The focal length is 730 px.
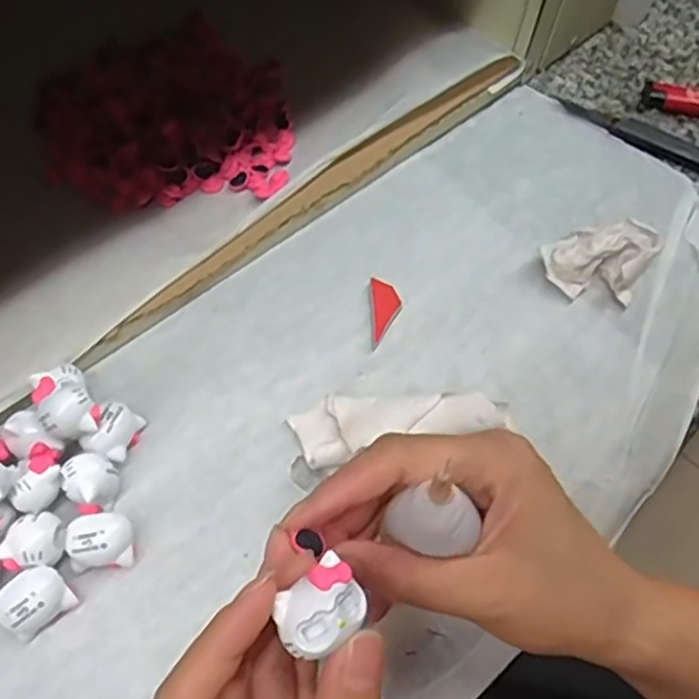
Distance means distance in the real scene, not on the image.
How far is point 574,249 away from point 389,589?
9.28 inches

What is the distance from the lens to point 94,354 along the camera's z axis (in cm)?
33.3

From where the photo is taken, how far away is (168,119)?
39.2 cm

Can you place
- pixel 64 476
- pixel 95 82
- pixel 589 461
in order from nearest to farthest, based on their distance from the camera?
pixel 64 476 < pixel 589 461 < pixel 95 82

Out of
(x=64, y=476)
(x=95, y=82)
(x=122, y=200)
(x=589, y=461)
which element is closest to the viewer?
(x=64, y=476)

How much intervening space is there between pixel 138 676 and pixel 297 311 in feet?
0.584

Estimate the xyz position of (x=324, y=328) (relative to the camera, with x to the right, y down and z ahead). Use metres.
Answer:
(-0.012, -0.010, 0.362)

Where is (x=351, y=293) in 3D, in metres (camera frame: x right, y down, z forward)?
(0.001, -0.029, 0.375)

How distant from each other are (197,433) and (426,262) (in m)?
0.153

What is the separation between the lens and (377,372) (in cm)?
35.0

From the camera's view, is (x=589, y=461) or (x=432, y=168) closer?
(x=589, y=461)

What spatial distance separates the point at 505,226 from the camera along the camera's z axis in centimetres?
41.4

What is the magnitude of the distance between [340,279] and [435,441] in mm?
166

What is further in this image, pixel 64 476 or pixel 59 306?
pixel 59 306

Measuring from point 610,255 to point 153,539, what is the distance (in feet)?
0.876

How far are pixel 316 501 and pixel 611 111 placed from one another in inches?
14.58

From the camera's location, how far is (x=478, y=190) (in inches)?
16.80

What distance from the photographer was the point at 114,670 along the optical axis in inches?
10.79

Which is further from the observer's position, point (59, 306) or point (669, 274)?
point (669, 274)

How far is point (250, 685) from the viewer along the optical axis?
0.711ft

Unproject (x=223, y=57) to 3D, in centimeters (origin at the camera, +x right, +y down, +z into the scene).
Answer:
(-7.6, -17.5, 43.7)

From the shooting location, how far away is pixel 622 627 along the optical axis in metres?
0.236

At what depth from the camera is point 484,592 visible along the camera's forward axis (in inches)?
8.74
